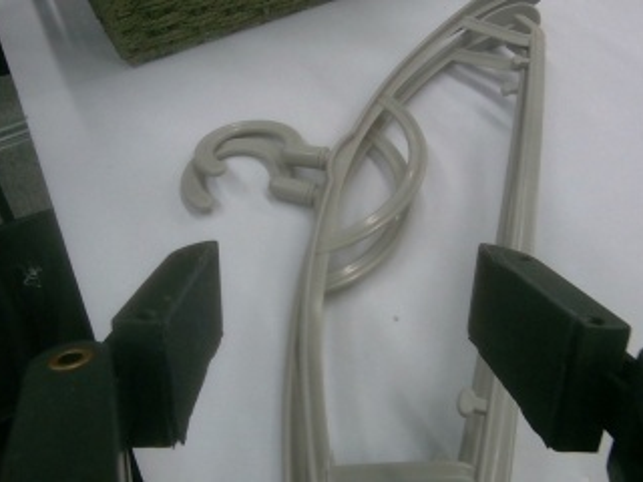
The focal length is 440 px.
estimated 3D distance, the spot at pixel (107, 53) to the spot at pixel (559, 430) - 36 cm
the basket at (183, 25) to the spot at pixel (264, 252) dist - 19 cm
